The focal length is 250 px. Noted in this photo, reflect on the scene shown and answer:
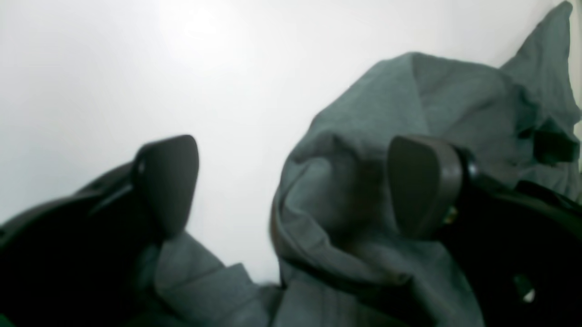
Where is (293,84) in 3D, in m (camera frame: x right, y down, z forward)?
(-0.001, -0.045, 0.138)

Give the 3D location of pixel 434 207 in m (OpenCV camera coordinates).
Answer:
(0.039, 0.012, 0.069)

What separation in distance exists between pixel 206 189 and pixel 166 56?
0.063m

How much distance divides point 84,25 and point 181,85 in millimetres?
40

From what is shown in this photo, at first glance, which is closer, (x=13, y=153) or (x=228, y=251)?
(x=13, y=153)

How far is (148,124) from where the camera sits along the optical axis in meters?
0.109

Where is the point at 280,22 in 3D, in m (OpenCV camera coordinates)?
(-0.008, -0.076, 0.130)

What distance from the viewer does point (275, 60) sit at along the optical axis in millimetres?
131

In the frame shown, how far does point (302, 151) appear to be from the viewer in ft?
0.410

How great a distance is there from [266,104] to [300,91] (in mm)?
22

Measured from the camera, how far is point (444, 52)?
187 millimetres

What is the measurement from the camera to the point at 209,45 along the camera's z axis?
11.6 centimetres

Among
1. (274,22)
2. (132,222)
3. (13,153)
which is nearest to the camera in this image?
(132,222)

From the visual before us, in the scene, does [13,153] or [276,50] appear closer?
[13,153]

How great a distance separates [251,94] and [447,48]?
161mm

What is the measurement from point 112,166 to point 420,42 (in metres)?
0.203

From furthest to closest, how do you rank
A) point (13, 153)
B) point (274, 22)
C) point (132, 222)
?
1. point (274, 22)
2. point (13, 153)
3. point (132, 222)

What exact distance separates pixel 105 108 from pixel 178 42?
0.138 ft

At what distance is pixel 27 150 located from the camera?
0.303 feet

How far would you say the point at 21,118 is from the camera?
0.296 feet

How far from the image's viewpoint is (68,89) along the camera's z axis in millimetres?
95

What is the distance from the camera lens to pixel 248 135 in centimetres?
13.0

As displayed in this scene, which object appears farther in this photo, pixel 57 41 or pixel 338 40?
pixel 338 40
